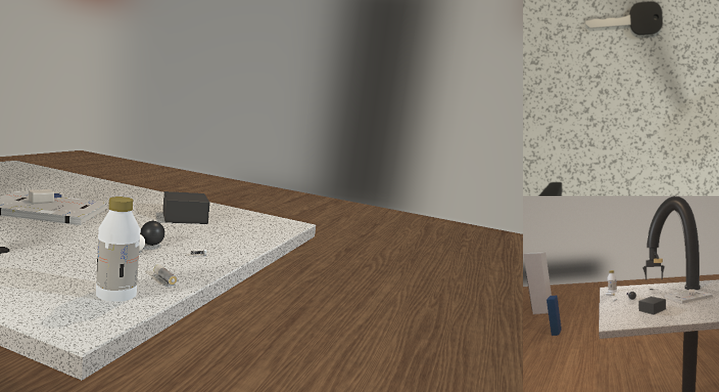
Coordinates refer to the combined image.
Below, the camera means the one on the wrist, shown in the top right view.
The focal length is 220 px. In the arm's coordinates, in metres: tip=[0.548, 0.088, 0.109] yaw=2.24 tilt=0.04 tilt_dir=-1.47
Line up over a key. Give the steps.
Key: at (635, 19)
Where the gripper would land: (637, 161)
Gap right in the picture ≈ -0.002 m
Gap up in the picture ≈ 0.102 m
Picture right, in the arm's axes = (cos(yaw), sin(yaw)) = (cos(2.24), sin(2.24)) = (-0.620, 0.784)
Picture up, in the arm's axes = (-sin(yaw), cos(yaw)) = (-0.784, -0.620)
Move = gap right × picture right + gap up × picture up = -0.002 × (-0.620, 0.784) + 0.102 × (-0.784, -0.620) = (-0.079, -0.065) m
New position = tip + move = (0.548, 0.088) + (-0.079, -0.065) = (0.469, 0.023) m
Length of the move = √((-0.079)² + (-0.065)²) = 0.102 m
Lined up before the move (within 0.02 m)? 0.102 ≥ 0.02, so no
